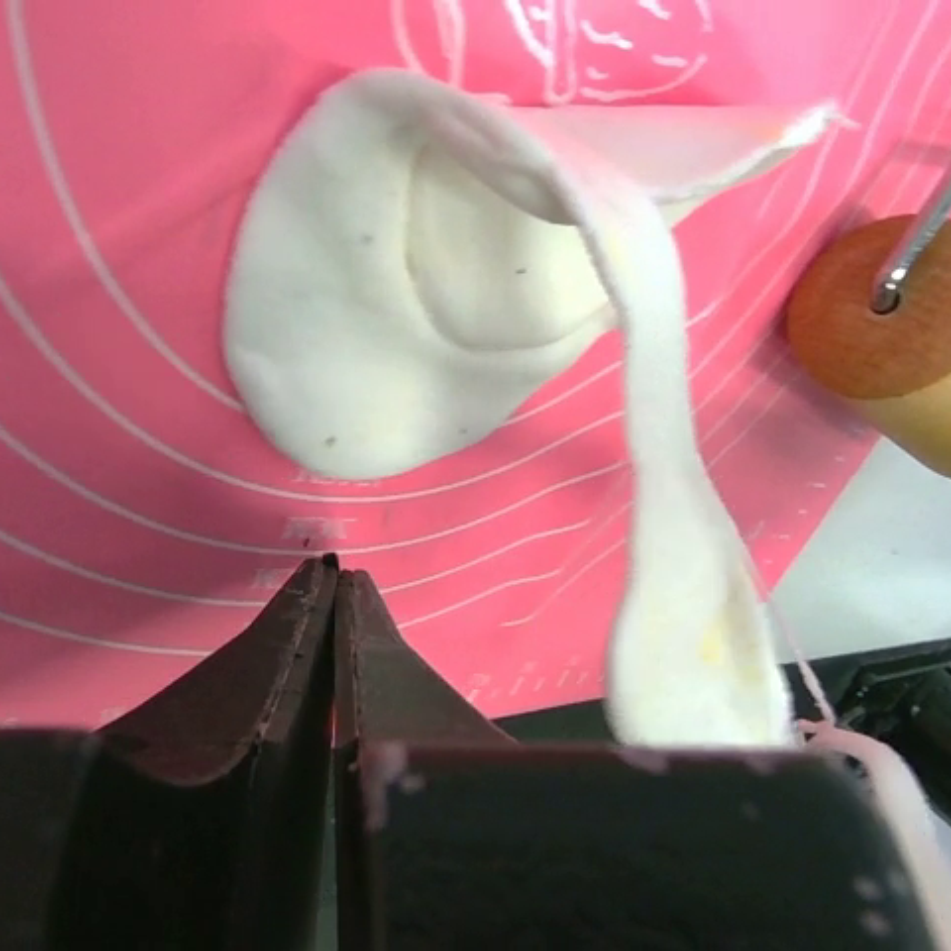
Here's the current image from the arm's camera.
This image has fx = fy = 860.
In the photo, the wooden rolling pin located at (x=940, y=365) is found to the right of the gripper.
The camera depth at the wooden rolling pin located at (x=940, y=365) is 17 centimeters.
